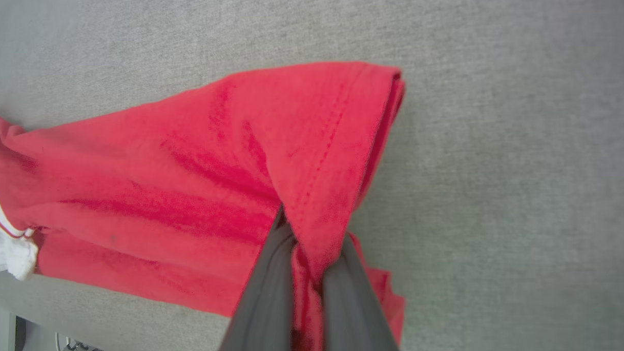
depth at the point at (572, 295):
109 mm
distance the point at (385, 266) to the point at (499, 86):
104 mm
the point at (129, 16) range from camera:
191 mm
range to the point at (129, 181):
173 mm
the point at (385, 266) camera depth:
130 mm
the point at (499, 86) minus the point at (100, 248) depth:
-70 mm
